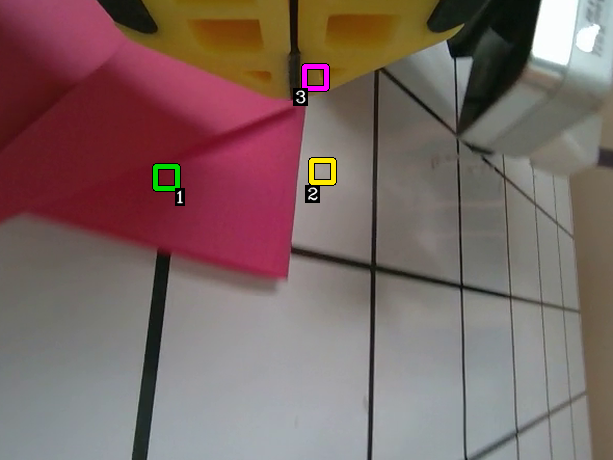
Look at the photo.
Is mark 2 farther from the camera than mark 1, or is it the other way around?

Mark 2.

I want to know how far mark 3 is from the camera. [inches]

About 3.1 inches.

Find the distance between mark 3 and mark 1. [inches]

About 1.9 inches.

